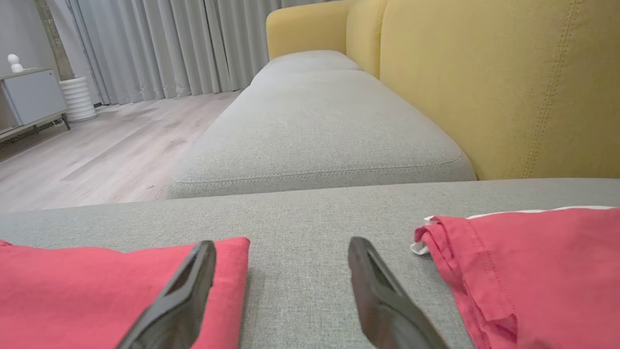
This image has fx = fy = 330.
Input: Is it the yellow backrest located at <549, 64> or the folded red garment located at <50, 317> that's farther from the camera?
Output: the yellow backrest
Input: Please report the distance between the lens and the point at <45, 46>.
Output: 2737 mm
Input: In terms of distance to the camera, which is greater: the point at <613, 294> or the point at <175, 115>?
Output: the point at <175, 115>
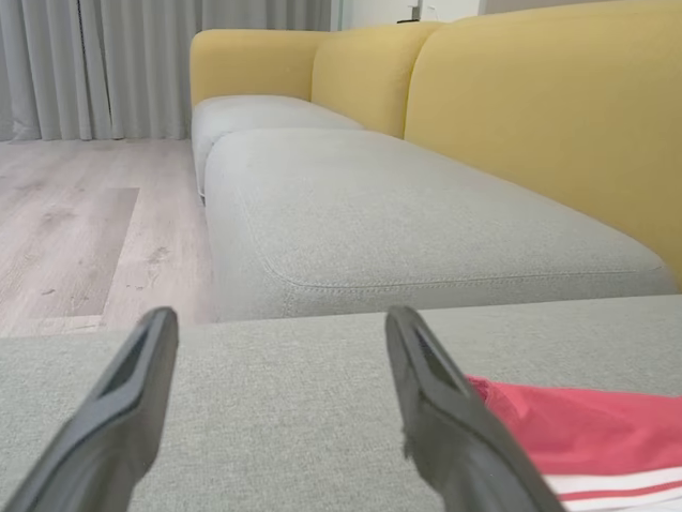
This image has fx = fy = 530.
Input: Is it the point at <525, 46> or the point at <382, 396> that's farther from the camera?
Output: the point at <525, 46>
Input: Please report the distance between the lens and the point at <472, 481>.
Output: 75 mm
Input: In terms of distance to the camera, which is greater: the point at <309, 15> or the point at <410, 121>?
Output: the point at <309, 15>
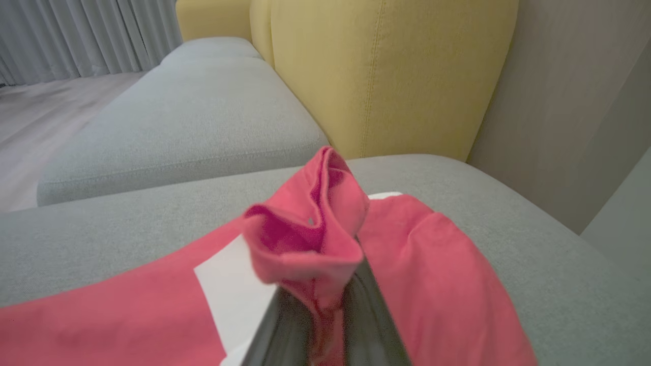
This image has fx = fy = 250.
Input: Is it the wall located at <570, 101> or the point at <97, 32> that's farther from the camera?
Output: the point at <97, 32>
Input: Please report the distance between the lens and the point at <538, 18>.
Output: 404 mm
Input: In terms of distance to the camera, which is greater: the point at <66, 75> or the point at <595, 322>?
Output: the point at <66, 75>
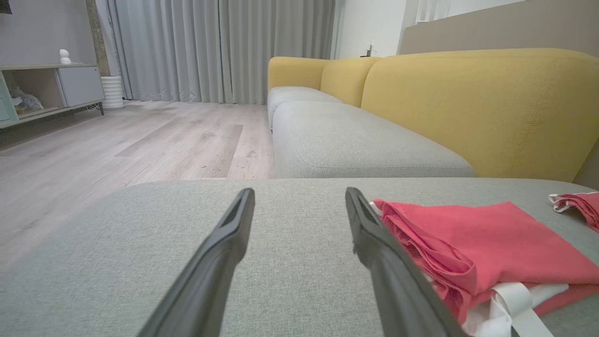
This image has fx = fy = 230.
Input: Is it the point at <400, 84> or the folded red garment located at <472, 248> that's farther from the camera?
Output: the point at <400, 84>
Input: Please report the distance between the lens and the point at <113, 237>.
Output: 262 mm
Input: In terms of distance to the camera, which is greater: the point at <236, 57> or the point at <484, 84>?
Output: the point at <236, 57>
